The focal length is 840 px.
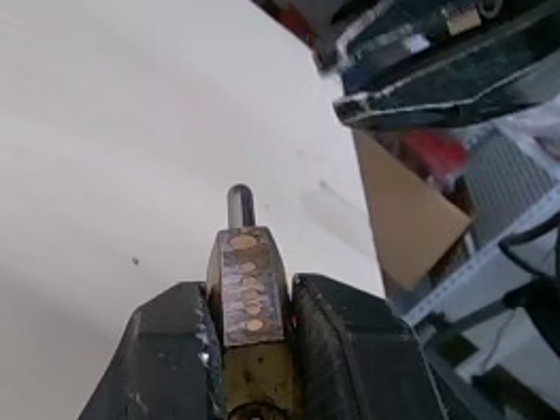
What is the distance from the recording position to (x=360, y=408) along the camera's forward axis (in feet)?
0.233

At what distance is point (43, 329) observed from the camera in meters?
0.241

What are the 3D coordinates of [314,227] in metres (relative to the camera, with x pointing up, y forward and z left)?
(-0.009, 0.459, -0.017)

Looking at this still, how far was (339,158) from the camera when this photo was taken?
57.6 cm

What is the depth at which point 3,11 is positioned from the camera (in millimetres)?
374

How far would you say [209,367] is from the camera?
0.251 ft

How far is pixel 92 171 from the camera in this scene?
1.078ft

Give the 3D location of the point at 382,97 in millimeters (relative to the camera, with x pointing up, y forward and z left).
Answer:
(20, 153, -18)

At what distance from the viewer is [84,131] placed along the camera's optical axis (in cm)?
34.8

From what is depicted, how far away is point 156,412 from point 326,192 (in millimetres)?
448

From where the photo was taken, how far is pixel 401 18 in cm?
14.5

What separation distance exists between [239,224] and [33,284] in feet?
0.467

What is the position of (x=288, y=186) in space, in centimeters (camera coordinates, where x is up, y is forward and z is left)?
(1.3, 47.3, -0.4)

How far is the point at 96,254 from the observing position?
0.951 feet
